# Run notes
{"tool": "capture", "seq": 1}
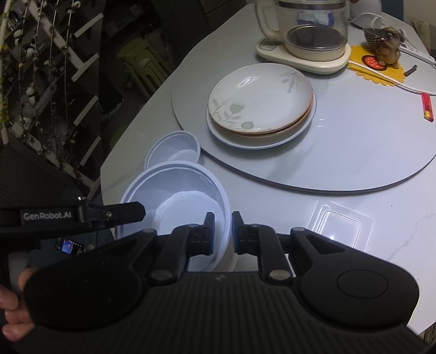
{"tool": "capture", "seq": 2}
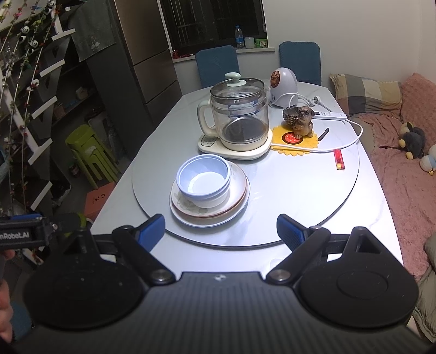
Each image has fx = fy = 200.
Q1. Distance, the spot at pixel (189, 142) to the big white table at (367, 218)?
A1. 64.2 cm

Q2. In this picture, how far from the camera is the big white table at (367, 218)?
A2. 40.0 cm

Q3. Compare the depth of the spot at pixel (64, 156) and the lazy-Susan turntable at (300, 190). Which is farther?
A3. The spot at pixel (64, 156)

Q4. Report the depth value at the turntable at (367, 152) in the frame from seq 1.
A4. 26.9 cm

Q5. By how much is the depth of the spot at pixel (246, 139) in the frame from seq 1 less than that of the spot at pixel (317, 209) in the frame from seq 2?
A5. 12.5 cm

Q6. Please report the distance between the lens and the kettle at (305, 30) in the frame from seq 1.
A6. 30.9 cm

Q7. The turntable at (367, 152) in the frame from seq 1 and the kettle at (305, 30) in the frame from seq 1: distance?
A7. 26.2 cm

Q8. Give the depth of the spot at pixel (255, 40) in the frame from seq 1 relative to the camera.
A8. 53.6 cm

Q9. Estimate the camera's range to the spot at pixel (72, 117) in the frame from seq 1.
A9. 111.3 cm

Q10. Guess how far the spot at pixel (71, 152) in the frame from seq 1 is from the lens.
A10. 113.6 cm

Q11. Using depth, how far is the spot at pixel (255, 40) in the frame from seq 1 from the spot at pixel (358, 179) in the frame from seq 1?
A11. 50.5 cm

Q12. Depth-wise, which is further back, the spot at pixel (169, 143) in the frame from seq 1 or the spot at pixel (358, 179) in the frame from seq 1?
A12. The spot at pixel (169, 143) in the frame from seq 1

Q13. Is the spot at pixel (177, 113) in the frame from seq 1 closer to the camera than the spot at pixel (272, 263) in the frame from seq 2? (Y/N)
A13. N

